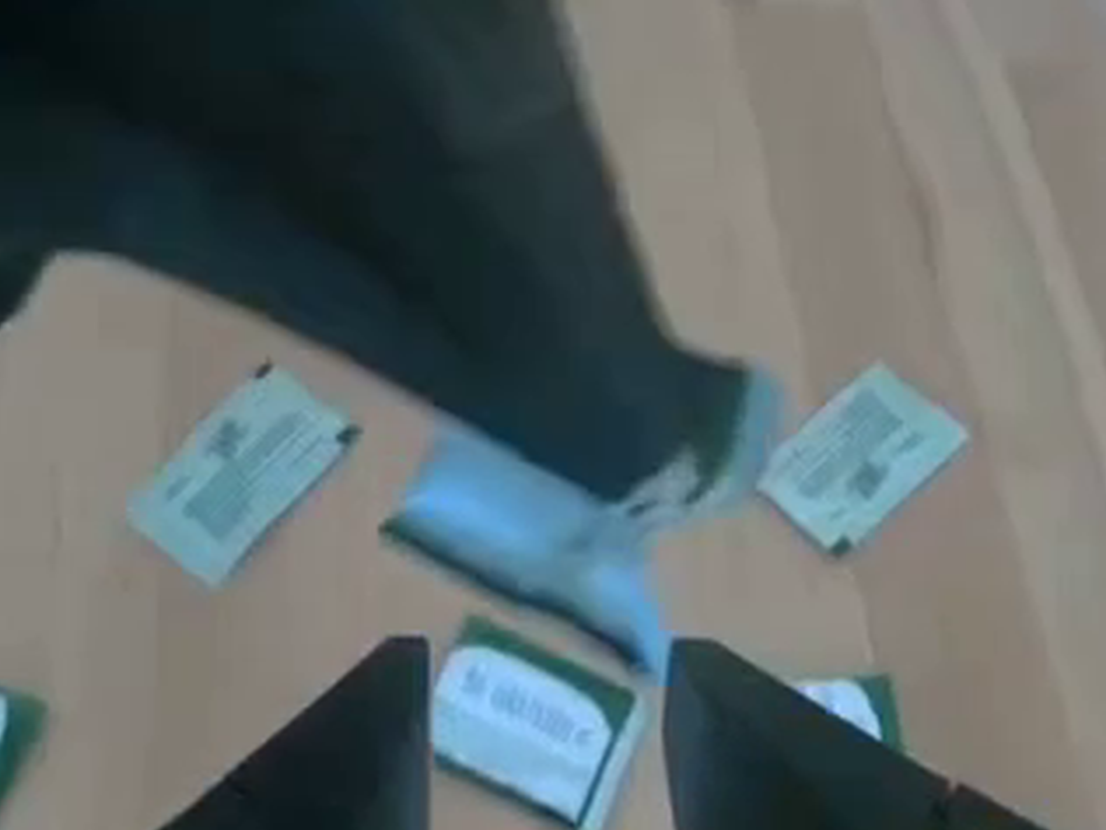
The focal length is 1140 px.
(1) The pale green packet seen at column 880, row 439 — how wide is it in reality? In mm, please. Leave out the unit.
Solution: 34
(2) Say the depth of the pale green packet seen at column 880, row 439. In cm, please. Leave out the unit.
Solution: 33.1
